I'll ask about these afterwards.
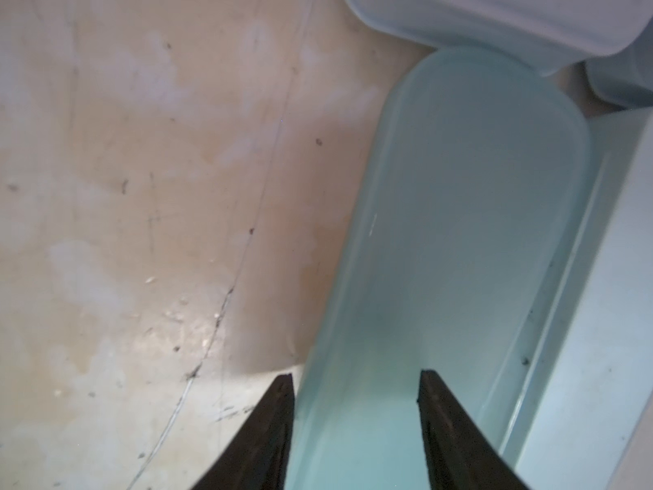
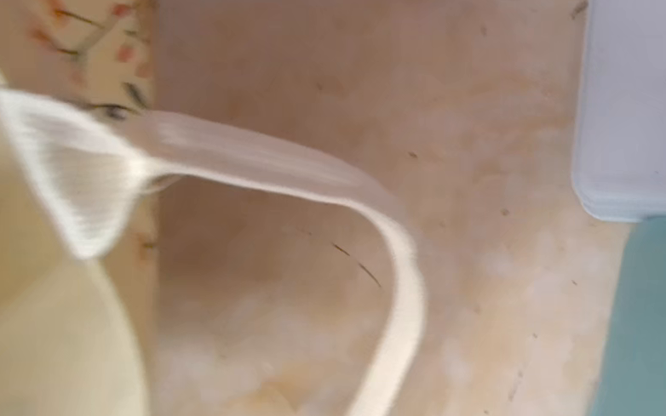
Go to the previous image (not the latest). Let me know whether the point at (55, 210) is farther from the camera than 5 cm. yes
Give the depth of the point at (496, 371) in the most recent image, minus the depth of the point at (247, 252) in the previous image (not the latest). 21.4 cm
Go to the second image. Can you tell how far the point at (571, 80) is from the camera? 33.4 cm
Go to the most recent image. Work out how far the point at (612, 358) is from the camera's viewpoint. 26.4 cm
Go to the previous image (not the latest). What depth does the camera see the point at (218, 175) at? 8.6 cm
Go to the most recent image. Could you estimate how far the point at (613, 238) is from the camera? 29.3 cm
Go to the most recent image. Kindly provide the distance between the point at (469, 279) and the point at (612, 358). 9.4 cm
